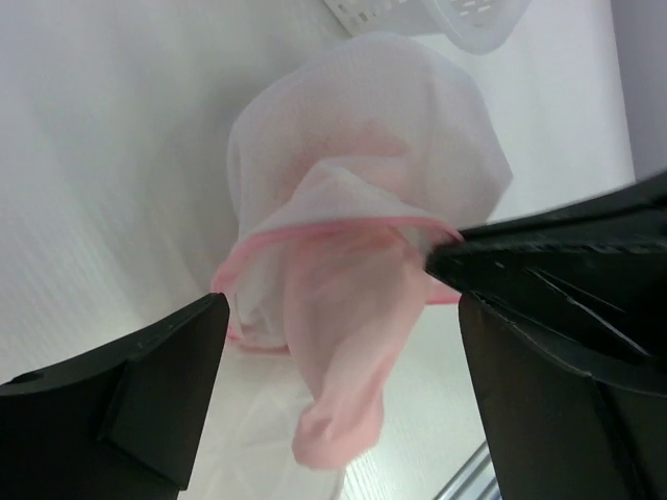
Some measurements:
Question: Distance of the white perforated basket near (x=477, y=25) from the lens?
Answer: roughly 216 mm

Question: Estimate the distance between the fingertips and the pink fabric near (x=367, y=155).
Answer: roughly 70 mm

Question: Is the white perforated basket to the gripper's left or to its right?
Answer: right

